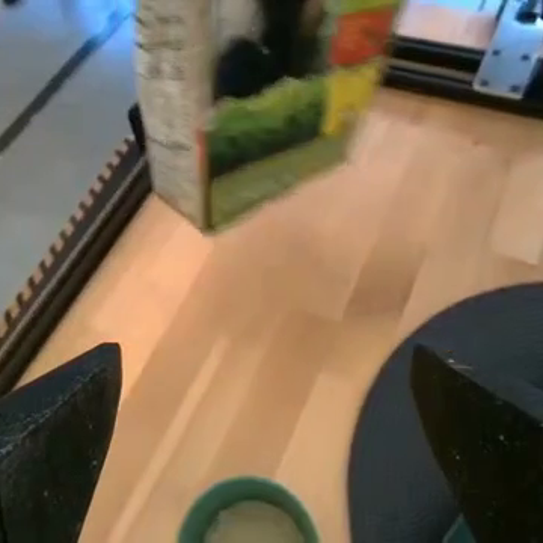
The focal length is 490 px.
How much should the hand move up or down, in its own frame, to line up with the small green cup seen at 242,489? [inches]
Down by 7 in
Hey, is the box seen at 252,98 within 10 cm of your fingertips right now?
No
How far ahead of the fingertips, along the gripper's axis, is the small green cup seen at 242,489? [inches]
5 in
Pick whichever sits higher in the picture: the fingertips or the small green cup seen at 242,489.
The fingertips
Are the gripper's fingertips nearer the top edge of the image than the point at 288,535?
Yes
